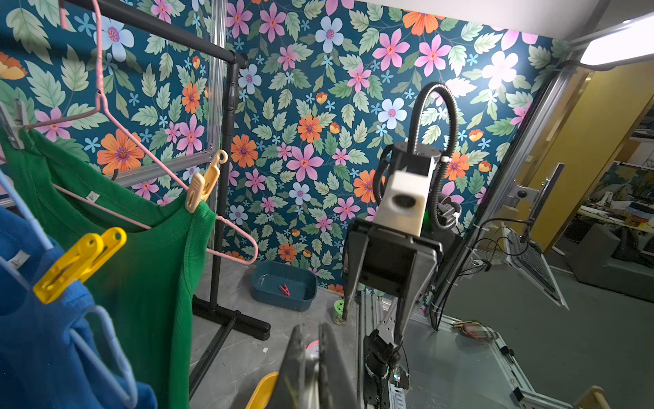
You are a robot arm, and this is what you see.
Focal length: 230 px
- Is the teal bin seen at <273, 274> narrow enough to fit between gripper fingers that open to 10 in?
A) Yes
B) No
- A)
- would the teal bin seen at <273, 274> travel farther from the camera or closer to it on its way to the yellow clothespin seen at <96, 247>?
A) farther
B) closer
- B)
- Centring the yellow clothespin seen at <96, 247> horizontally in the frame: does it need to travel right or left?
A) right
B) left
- A)
